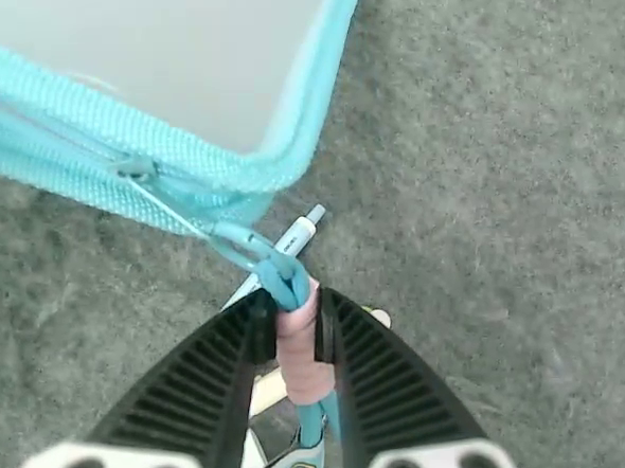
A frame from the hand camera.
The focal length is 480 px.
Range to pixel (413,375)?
~9.8 centimeters
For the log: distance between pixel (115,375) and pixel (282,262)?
~12.5 centimeters
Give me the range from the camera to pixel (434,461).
~7.4 centimeters
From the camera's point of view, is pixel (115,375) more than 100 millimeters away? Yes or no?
yes
